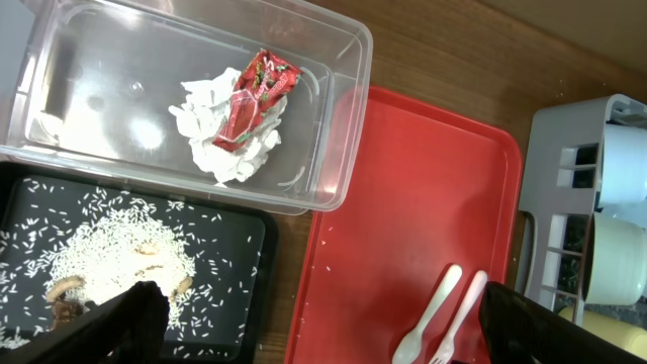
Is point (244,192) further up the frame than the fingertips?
Yes.
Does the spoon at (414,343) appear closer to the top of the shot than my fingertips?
No.
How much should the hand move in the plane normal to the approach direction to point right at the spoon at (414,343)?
Right by 11.9 centimeters, down by 30.2 centimeters.
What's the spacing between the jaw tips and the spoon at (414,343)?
Approximately 39.2 centimeters.
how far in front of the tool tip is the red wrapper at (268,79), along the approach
Approximately 30.6 centimeters.
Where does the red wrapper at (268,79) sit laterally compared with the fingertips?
Left by 6.1 centimeters.
